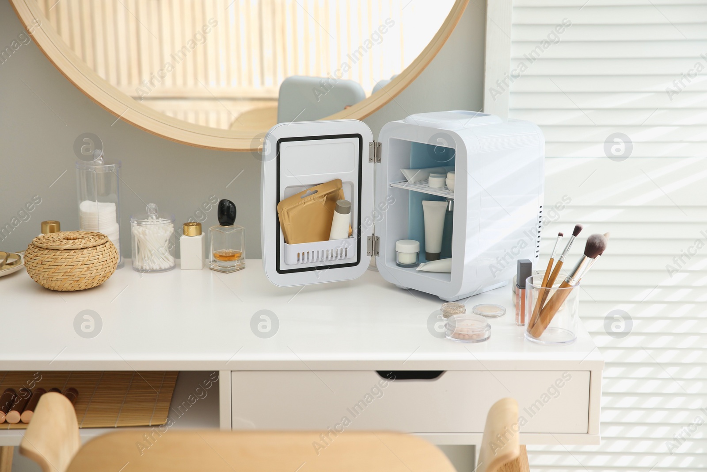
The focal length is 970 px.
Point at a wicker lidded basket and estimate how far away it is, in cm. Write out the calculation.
Position in the image: (70, 259)
Edge pixels: (24, 262), (118, 258)
Apparent size = √((118 - 24)² + (262 - 258)²) = 94 px
Real size ≈ 13.6 cm
Distance from the camera = focal length × real size / apparent size = 970 × 13.6 / 94 = 140.3 cm
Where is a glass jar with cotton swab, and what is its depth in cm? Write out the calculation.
Position in the image: (153, 240)
Edge pixels: (151, 203), (154, 271)
Apparent size = √((154 - 151)² + (271 - 203)²) = 68 px
Real size ≈ 10.7 cm
Distance from the camera = focal length × real size / apparent size = 970 × 10.7 / 68 = 152.6 cm
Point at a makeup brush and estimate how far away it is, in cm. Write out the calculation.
Position in the image: (570, 282)
Edge pixels: (532, 336), (603, 235)
Apparent size = √((603 - 532)² + (336 - 235)²) = 123 px
Real size ≈ 16.2 cm
Distance from the camera = focal length × real size / apparent size = 970 × 16.2 / 123 = 127.8 cm
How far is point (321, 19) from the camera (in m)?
1.546
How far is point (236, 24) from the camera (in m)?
1.547
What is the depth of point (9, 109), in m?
1.598
